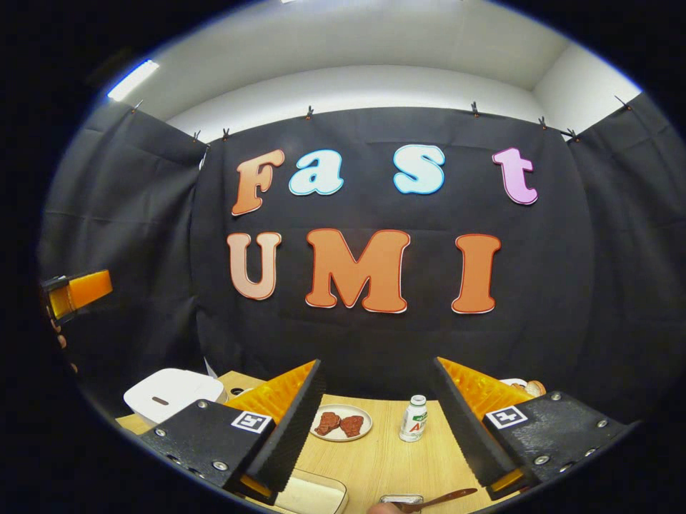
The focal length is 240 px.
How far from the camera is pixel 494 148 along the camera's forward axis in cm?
67.4

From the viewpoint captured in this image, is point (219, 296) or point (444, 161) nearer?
point (444, 161)

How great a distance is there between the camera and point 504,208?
65.5cm

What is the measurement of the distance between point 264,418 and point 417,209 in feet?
2.52

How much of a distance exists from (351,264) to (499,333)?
602mm

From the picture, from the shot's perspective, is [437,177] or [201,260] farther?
[201,260]

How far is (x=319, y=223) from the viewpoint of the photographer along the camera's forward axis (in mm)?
821

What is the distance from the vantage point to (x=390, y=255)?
0.75 m

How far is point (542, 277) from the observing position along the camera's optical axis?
595 millimetres

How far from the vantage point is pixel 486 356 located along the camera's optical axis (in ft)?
2.06

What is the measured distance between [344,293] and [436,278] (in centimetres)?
31.8

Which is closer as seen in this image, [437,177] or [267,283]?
[437,177]

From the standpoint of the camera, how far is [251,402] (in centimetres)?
8.4

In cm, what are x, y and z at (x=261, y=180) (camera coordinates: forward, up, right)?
(90.0, 36.7, -35.7)

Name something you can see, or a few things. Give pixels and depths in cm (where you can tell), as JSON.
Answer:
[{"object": "small white bottle", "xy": [414, 417], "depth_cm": 38.4}, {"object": "small metal-rimmed container", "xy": [401, 500]}, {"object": "rice cooker", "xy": [168, 392]}, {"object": "wooden spoon", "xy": [441, 499]}, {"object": "beige box", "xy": [311, 492]}]

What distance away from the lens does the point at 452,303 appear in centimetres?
68.2

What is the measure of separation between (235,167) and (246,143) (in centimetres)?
15.6

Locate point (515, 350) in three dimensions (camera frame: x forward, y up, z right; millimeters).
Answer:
(598, -391, 617)
